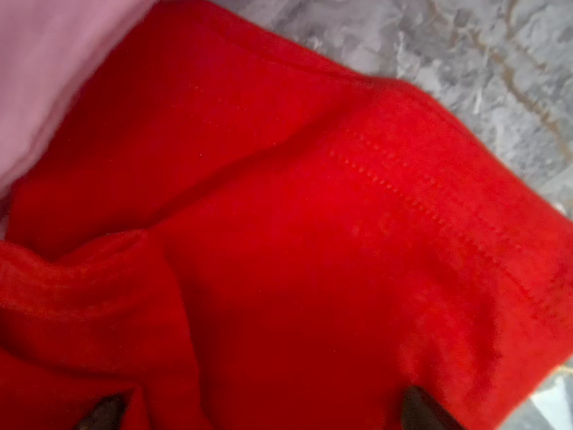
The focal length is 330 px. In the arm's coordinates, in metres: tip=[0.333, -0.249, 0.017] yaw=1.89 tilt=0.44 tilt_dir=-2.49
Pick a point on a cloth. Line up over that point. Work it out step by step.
Cloth: at (310, 199)
Spot straight below the gripper: (261, 407)
Offset right in the picture ≈ 0.013 m
Offset up in the picture ≈ 0.056 m
Picture right, in the arm's axes = (cos(yaw), sin(yaw)) = (cos(1.89), sin(1.89)) = (-0.314, 0.949)
Picture up, in the arm's axes = (-sin(yaw), cos(yaw)) = (-0.949, -0.314)
Move = offset right × picture right + offset up × picture up = 0.013 × (-0.314, 0.949) + 0.056 × (-0.949, -0.314) = (-0.057, -0.005) m
New position = tip + move = (0.333, -0.249) + (-0.057, -0.005) = (0.276, -0.254) m
Length of the move = √((-0.057)² + (-0.005)²) = 0.057 m
Lined up before the move (within 0.02 m)? 0.057 ≥ 0.02, so no
